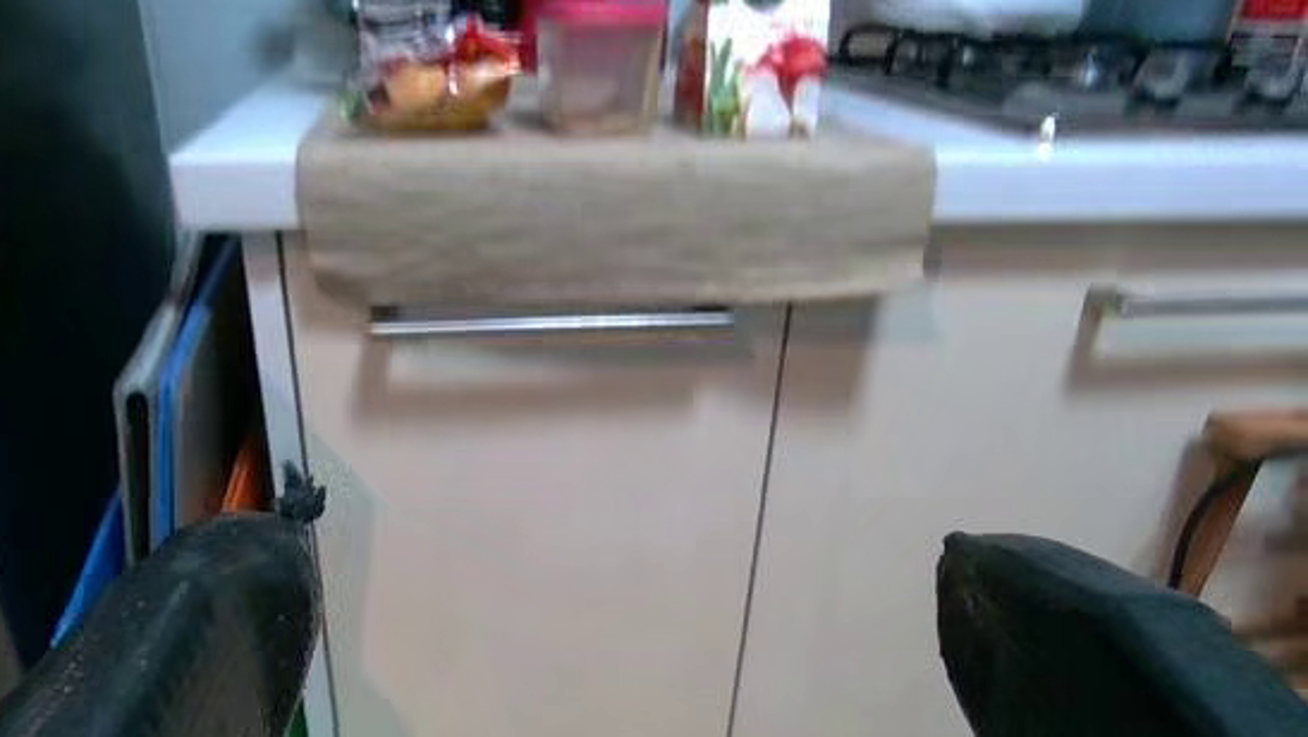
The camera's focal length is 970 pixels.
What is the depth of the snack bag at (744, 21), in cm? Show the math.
Physical span ~ 7.9 cm
Edge pixels: (688, 15), (826, 31)
Span in the image = sqrt((826 - 688)**2 + (31 - 15)**2) = 139 px
Distance from the camera = focal length * physical span / span in the image = 970 * 7.9 / 139 = 55.1 cm
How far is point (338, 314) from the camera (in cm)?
54.2
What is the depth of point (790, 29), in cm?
54.6
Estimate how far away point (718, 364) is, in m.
0.592
